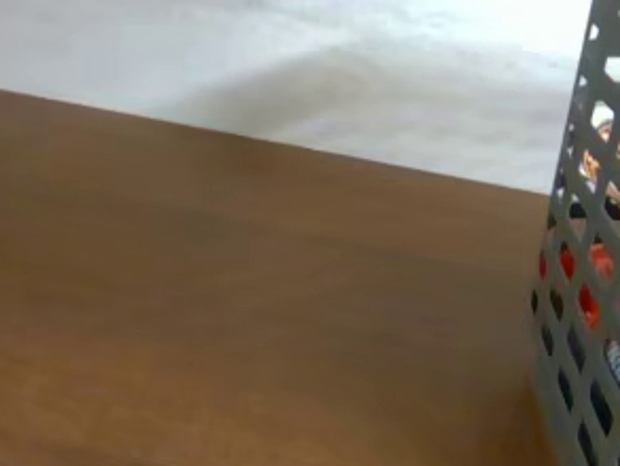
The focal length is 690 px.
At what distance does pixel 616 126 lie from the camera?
0.875ft

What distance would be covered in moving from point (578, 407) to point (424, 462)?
7.5 cm

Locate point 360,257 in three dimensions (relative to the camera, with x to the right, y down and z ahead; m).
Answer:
(0.035, 0.017, 0.474)

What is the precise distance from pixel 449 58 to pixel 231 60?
0.190 m

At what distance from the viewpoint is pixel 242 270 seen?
444 millimetres

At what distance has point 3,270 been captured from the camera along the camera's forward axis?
413mm

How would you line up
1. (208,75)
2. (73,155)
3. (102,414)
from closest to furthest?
(102,414), (73,155), (208,75)

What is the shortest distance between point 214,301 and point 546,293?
7.41 inches

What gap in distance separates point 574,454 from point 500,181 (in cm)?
34.8

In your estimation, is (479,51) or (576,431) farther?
(479,51)

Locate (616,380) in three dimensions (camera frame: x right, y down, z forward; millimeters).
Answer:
(115, 55, 255)

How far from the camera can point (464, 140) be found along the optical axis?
1.986ft

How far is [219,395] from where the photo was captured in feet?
1.129

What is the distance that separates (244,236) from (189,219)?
4.3 cm

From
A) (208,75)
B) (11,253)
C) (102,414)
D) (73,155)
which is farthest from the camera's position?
(208,75)

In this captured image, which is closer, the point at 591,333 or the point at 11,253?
the point at 591,333

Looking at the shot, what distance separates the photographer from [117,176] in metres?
0.535

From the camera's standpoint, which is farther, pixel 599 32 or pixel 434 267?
pixel 434 267

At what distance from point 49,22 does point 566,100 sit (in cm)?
46.1

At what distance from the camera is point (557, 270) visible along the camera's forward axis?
13.26 inches

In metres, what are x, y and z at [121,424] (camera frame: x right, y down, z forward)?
(-0.087, 0.089, 0.320)

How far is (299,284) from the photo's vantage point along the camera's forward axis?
437mm

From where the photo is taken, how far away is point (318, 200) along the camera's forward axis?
1.773ft
